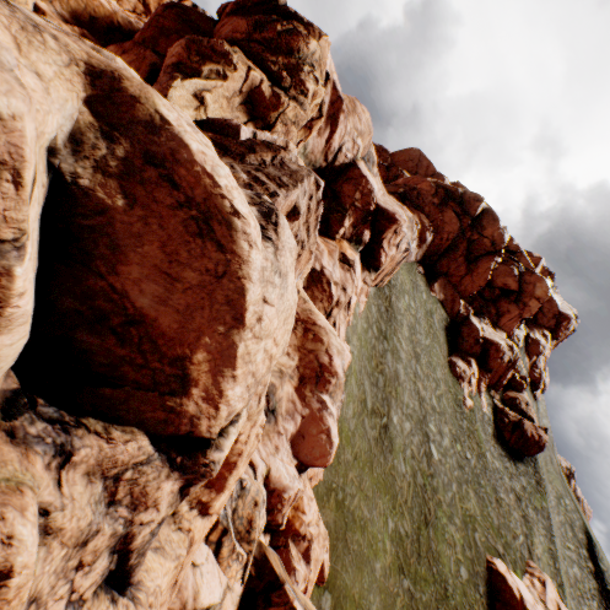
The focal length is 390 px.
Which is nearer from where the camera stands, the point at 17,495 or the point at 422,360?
the point at 17,495

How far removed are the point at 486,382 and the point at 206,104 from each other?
4929cm

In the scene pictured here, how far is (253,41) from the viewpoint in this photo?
14.3 m

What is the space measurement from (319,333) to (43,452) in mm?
15003

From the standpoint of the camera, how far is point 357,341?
2825cm

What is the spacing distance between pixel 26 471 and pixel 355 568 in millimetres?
23762

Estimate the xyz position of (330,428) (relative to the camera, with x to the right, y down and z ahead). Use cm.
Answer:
(102, 510, 1700)

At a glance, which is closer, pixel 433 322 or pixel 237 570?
pixel 237 570

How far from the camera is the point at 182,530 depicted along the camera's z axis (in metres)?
7.36

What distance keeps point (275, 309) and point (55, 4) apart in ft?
136

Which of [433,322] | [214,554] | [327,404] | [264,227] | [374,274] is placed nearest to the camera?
[264,227]

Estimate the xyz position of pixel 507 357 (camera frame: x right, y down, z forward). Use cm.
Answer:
(2550, 642, 5249)

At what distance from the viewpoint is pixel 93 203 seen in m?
4.01

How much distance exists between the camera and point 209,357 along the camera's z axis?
467 centimetres

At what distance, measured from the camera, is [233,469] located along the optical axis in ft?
25.0

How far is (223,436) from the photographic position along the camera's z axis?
16.5ft

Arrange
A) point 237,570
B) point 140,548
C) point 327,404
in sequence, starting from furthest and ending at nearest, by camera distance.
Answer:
point 327,404 > point 237,570 > point 140,548

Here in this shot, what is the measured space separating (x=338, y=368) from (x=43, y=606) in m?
15.1

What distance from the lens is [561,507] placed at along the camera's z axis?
2591 inches

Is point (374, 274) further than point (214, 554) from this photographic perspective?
Yes

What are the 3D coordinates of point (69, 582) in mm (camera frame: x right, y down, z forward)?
(-2197, 2560, 3723)

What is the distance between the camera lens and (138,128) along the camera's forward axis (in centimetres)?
422

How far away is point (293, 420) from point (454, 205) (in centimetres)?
4245
